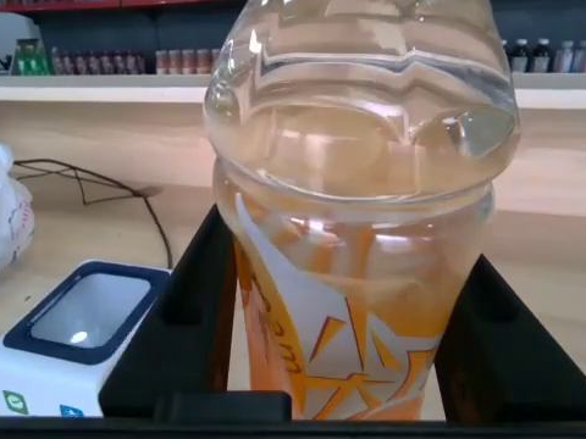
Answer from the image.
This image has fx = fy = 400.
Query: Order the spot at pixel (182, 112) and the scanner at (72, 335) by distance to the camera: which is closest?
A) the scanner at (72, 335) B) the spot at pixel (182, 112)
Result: A)
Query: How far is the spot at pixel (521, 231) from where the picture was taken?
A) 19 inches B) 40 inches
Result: A)
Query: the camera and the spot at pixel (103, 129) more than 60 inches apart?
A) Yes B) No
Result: B)
